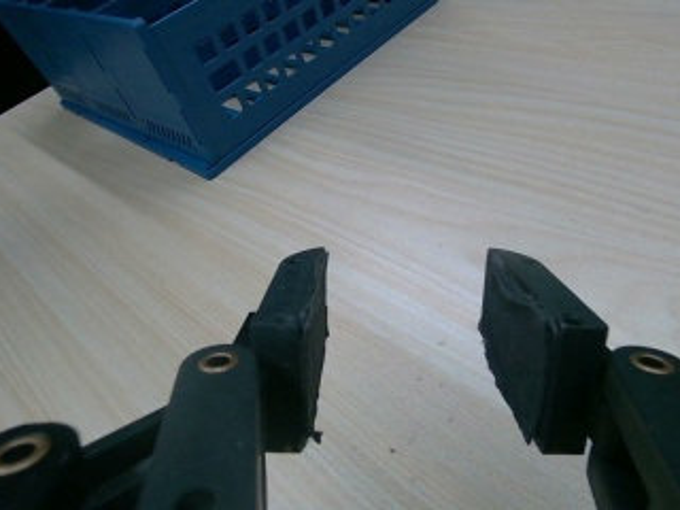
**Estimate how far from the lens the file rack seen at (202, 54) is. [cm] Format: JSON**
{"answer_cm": 27.1}

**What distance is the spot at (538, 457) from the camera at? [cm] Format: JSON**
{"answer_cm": 14.0}

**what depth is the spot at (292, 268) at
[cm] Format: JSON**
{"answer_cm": 9.0}

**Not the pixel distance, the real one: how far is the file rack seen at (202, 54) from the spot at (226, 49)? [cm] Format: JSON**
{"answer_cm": 1.4}

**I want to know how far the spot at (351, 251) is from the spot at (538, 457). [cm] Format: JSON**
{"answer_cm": 11.7}

